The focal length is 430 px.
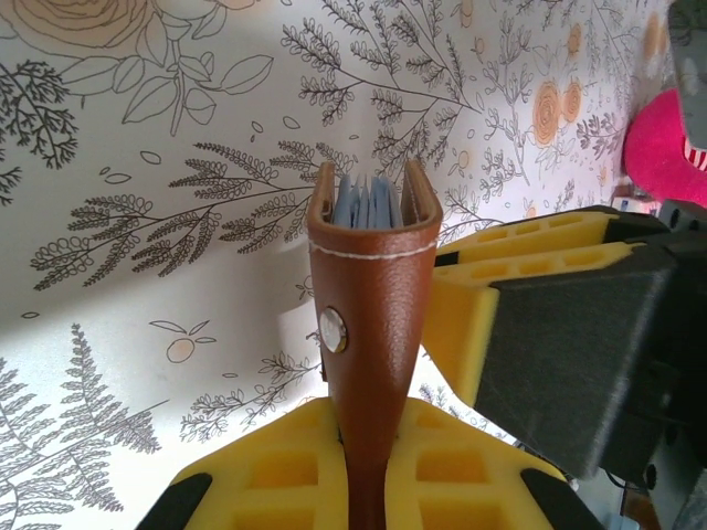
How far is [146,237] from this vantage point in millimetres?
119

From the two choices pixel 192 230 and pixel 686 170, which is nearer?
pixel 192 230

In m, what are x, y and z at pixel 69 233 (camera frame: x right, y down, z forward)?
(-0.072, -0.008, 0.106)

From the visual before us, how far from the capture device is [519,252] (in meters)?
0.14

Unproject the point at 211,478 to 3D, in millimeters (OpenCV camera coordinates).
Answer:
(-21, 31, 61)

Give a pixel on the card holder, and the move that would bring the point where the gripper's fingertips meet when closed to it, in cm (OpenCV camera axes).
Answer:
[370, 298], offset (0.0, -3.0, -3.6)

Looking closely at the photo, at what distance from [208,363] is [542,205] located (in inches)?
9.78

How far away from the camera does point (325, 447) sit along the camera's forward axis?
0.07 meters

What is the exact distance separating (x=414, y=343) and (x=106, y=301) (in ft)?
0.30

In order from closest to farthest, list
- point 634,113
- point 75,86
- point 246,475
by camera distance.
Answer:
point 246,475
point 75,86
point 634,113

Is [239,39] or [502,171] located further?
[502,171]

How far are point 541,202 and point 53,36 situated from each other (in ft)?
0.92

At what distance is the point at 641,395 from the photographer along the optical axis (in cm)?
10.5

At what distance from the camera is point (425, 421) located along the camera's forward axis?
7.9 centimetres

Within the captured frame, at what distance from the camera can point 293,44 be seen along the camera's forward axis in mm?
139

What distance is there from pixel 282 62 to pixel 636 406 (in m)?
0.14

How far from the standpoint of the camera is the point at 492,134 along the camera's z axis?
0.767 feet

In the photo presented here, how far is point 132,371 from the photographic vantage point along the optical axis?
12.4cm
